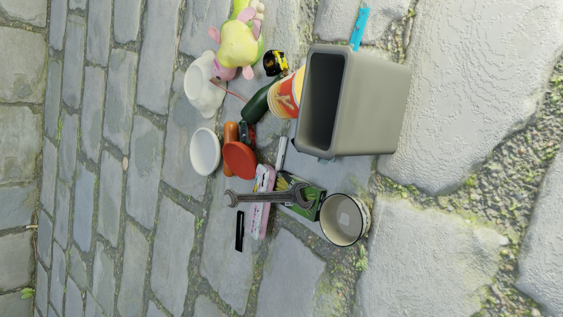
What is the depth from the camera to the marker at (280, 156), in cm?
105.7
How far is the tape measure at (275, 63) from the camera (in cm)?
104.7
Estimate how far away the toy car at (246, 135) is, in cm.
112.8
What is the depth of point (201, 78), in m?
1.228
